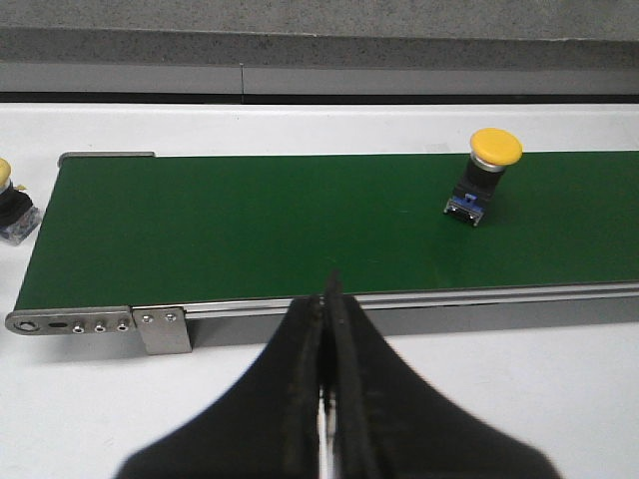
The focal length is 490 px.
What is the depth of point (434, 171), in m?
0.451
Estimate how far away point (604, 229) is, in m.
0.423
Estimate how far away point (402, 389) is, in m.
0.073
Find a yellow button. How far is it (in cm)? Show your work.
Position in the image: (497, 147)
Opposite edges: (472, 138), (521, 154)
Span in pixels = √((521 - 472)² + (154 - 138)²) = 52 px
Real span ≈ 3.8 cm
Depth = focal length · real span / span in pixels = 490 · 3.8 / 52 = 35.8 cm
